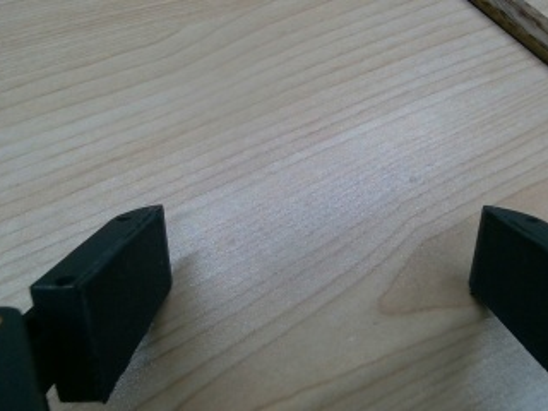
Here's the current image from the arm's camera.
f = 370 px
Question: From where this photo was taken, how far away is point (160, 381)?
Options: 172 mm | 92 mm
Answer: 92 mm

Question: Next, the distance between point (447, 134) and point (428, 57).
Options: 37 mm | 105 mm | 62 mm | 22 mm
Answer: 37 mm

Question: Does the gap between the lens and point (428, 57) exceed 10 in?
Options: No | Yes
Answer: No

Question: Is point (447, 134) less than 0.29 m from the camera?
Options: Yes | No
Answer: Yes

